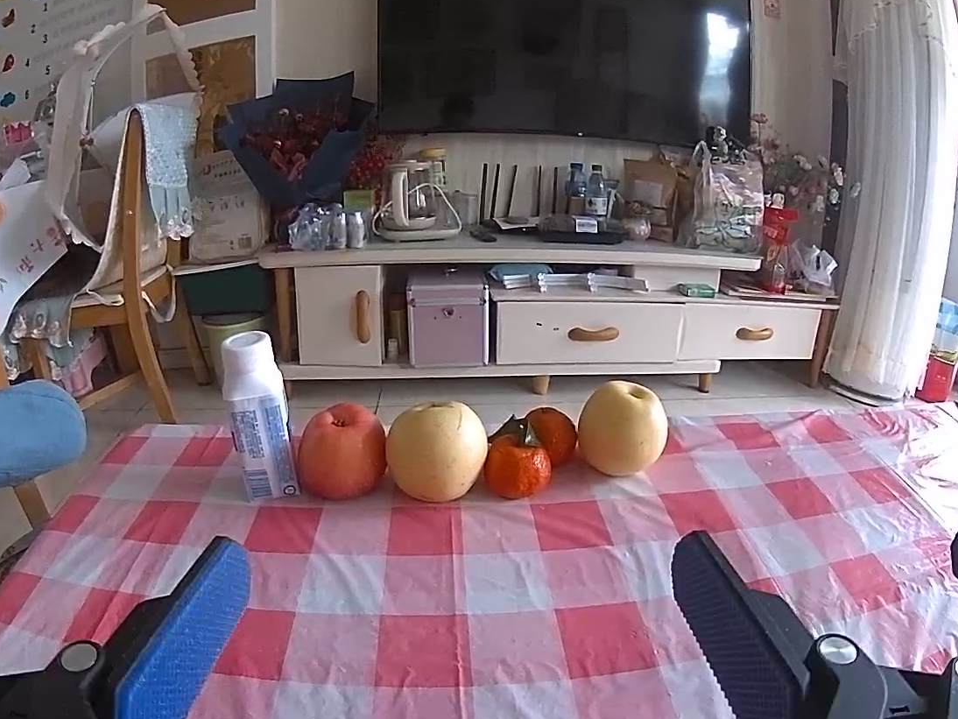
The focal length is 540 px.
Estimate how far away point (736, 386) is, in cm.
159.4
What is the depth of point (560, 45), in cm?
137.2
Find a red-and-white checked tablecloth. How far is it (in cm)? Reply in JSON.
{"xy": [461, 688], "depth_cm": 26.8}
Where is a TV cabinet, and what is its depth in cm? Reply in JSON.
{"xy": [548, 312], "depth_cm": 145.4}
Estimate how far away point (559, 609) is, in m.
0.32
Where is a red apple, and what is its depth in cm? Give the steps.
Pixel: (341, 452)
Endpoints: (340, 403), (340, 500)
Size in pixels = 500 - 403 = 97 px
Real size: about 7.8 cm
Depth = focal length * real size / size in pixels = 540 * 7.8 / 97 = 43.4 cm
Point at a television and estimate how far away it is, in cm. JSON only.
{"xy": [561, 40], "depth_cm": 136.6}
